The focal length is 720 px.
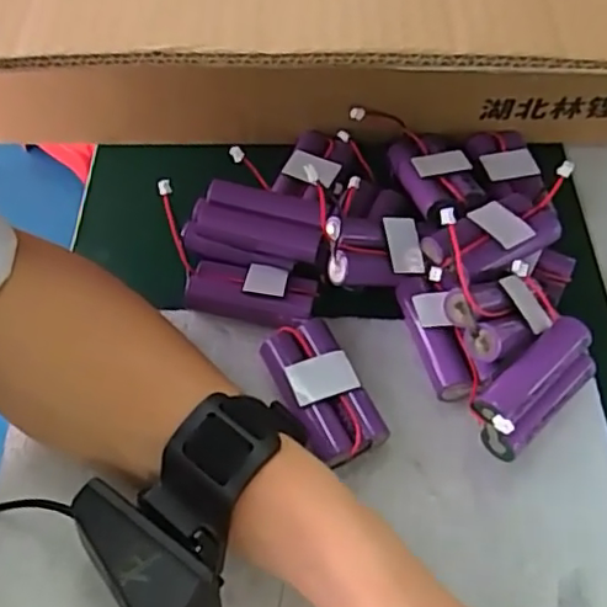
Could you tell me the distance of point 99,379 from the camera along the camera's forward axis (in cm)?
29.3

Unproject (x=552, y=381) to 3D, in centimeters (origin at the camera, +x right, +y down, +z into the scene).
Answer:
(11.0, 3.4, 32.9)

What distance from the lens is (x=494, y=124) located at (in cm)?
43.9

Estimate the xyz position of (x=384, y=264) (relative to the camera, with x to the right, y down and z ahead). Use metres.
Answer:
(0.041, -0.021, 0.372)

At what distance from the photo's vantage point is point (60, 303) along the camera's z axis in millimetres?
301

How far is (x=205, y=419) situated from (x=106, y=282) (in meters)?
0.08

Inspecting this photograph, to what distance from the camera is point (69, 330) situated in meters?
0.30

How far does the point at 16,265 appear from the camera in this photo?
1.010 ft

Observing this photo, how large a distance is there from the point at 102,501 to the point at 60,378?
5.2cm

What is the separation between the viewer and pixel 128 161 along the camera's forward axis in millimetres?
464

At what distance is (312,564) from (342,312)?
0.15 m

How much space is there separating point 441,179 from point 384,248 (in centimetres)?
6.2

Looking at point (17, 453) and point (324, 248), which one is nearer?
point (17, 453)

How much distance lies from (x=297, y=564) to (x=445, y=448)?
0.11 m

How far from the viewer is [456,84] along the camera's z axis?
1.298 feet

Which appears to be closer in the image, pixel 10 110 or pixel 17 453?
pixel 17 453

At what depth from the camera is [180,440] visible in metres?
0.28

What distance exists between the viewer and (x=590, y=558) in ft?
1.04

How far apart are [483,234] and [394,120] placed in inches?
3.96

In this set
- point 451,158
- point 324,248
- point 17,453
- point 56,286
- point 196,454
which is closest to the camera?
point 196,454

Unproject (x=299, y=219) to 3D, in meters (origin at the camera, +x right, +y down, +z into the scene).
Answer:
(-0.002, -0.045, 0.377)

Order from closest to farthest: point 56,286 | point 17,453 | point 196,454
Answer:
point 196,454 < point 56,286 < point 17,453

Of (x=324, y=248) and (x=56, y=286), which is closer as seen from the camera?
(x=56, y=286)
